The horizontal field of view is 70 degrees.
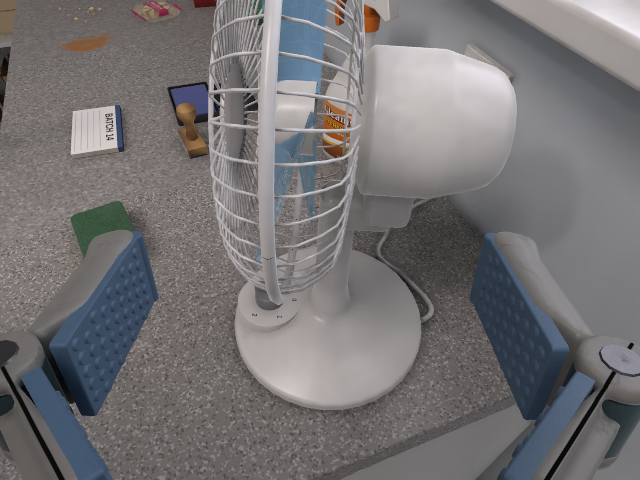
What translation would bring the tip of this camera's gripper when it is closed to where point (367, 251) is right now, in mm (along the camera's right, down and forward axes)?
(64, 8, 463)

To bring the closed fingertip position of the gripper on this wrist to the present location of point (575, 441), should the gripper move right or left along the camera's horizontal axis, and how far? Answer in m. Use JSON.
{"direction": "right", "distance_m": 0.044}

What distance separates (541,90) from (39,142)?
0.729 metres

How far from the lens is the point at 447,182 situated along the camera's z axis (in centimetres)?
30.2

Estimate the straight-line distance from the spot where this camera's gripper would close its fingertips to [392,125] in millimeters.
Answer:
170

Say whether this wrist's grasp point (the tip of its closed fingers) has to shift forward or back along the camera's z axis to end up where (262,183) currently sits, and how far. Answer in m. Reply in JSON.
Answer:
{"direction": "forward", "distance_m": 0.076}

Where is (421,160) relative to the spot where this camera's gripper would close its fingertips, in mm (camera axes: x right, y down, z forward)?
(66, -58, 153)

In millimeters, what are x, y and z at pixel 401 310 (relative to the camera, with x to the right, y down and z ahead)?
(92, 79, 513)

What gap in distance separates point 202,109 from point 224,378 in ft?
1.634

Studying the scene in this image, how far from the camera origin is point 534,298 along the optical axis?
0.104 m

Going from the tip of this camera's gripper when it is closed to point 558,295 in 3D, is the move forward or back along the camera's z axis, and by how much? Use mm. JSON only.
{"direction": "back", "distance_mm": 30}

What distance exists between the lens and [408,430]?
444 millimetres

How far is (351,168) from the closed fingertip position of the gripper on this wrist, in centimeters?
13.1

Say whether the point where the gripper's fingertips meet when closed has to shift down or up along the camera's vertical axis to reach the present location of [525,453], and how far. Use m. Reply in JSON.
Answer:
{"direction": "down", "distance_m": 0.027}

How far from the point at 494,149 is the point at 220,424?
0.349 meters

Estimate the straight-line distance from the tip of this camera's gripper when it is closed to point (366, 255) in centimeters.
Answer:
44.2

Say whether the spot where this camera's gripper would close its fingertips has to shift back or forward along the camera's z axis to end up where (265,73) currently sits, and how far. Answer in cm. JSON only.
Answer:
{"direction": "forward", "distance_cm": 6.1}

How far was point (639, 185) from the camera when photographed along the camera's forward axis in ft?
1.308

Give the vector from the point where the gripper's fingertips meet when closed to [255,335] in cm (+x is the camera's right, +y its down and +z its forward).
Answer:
(-6.7, 9.5, 35.0)

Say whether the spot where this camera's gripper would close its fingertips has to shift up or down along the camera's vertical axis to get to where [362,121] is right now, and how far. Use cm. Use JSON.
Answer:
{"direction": "up", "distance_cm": 8.3}
